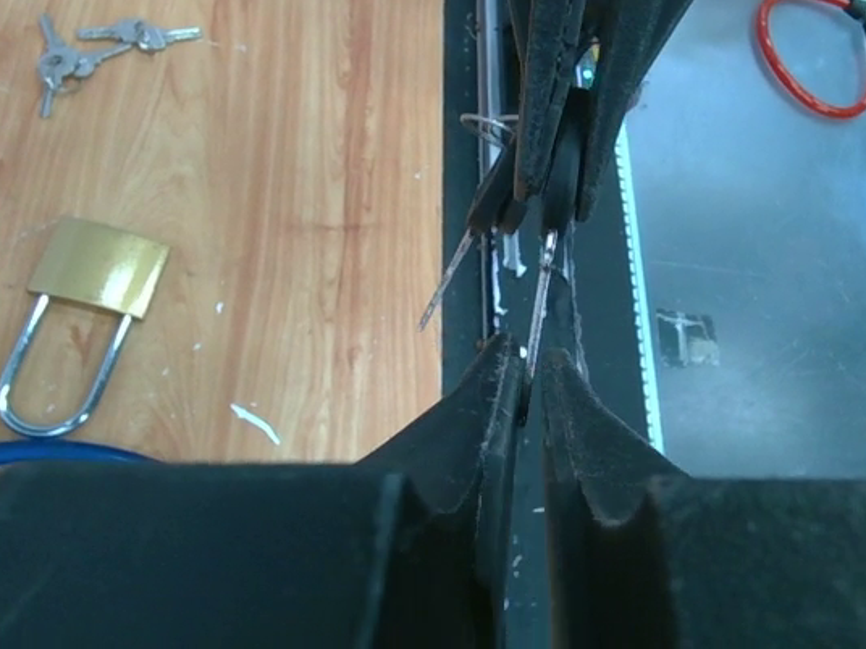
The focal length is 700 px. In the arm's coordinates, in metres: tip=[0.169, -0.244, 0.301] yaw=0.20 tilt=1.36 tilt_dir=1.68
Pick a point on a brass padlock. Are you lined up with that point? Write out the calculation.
Brass padlock: at (97, 270)
Going straight down, the gripper lands at: (327, 512)
Gap right in the picture ≈ -0.142 m
Gap up in the picture ≈ 0.111 m
Picture right, in the arm's axes = (cos(yaw), sin(yaw)) = (cos(0.20), sin(0.20)) = (0.980, 0.199)
Picture up, in the arm's axes = (-sin(yaw), cos(yaw)) = (-0.199, 0.980)
Move = gap right · picture right + gap up · picture up = -0.142 · (0.980, 0.199) + 0.111 · (-0.199, 0.980) = (-0.161, 0.081) m
Target = tip + move = (0.169, -0.244) + (-0.161, 0.081) = (0.008, -0.163) m
Distance to move = √((-0.161)² + 0.081²) = 0.180 m
Lined up (within 0.02 m)? 0.180 ≥ 0.02, so no
